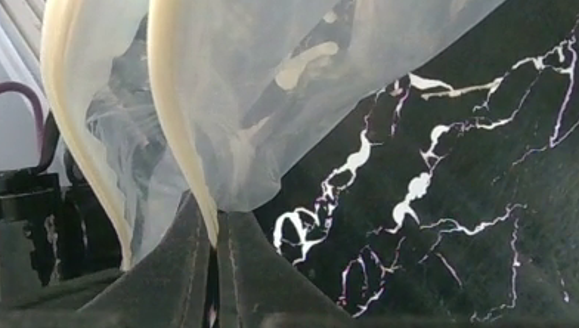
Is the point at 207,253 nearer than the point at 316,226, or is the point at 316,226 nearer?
the point at 207,253

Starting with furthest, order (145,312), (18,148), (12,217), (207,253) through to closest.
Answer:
(18,148), (12,217), (207,253), (145,312)

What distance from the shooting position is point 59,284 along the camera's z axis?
0.35m

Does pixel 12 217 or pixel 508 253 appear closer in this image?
pixel 508 253

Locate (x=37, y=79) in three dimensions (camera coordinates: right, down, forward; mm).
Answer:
(-216, -72, 525)

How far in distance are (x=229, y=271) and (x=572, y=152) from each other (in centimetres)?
19.4

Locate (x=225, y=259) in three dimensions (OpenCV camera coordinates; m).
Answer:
(-0.010, 0.015, 0.103)

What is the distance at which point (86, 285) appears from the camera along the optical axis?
1.201 ft

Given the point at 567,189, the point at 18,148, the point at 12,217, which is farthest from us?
the point at 18,148

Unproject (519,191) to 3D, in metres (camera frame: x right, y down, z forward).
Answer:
(0.091, 0.011, 0.267)

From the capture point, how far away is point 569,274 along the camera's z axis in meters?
0.26

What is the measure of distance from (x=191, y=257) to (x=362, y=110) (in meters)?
0.22

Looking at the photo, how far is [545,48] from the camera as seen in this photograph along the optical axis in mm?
254

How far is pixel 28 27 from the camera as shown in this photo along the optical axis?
52.8cm

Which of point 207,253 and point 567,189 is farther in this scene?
point 567,189

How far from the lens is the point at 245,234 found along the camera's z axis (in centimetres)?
11.5

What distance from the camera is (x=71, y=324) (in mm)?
33

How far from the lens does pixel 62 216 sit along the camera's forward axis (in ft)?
1.17

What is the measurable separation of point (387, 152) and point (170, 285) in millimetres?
225

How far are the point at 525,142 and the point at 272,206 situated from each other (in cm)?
14.2

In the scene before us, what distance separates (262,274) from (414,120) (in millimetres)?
209

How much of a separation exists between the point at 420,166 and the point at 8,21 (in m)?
0.42

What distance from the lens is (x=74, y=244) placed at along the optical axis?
36.7cm
